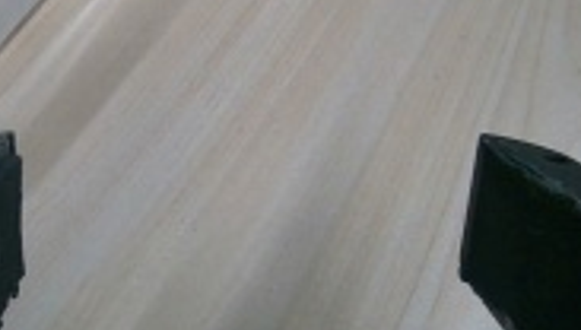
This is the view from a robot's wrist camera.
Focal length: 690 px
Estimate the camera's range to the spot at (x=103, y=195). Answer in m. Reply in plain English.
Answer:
0.15 m or so.
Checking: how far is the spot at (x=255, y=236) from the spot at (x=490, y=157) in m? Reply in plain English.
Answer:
It comes to 0.07 m.
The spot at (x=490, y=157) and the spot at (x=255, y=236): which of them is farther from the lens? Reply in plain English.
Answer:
The spot at (x=255, y=236) is further.
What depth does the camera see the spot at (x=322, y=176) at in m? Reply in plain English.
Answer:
The spot at (x=322, y=176) sits about 0.16 m away.
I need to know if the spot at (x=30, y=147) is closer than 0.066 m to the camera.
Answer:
No
